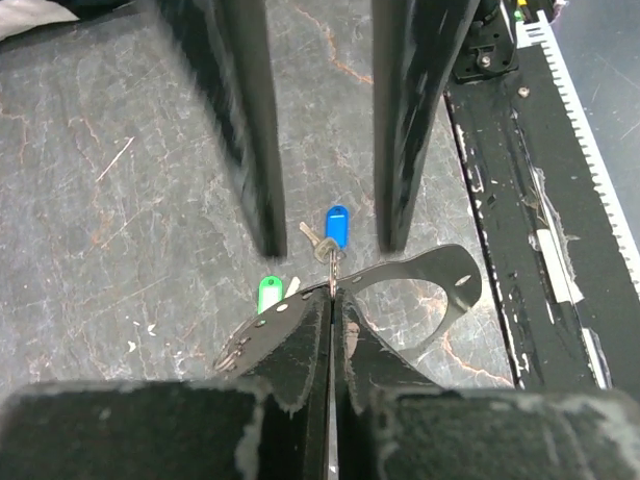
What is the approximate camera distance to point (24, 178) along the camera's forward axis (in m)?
0.56

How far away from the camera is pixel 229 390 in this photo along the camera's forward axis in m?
0.03

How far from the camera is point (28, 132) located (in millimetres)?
591

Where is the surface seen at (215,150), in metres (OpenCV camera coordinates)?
(-0.118, -0.102, 0.519)

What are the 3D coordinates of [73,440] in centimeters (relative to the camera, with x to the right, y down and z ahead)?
(-1.7, 1.4, 3.2)

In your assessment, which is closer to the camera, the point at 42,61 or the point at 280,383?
the point at 280,383

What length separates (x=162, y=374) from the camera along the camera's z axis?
1.414ft

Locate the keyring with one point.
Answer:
[332,272]

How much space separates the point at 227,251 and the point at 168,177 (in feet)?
0.41

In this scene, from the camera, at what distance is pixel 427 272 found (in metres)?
0.43

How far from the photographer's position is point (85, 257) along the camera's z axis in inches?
19.66

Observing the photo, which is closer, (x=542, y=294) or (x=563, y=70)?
(x=542, y=294)

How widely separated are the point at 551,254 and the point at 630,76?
0.22 meters

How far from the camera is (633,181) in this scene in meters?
0.41

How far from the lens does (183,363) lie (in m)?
0.43

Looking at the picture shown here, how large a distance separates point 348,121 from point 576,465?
19.45 inches

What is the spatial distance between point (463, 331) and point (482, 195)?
0.14m

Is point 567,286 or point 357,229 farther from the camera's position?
point 357,229
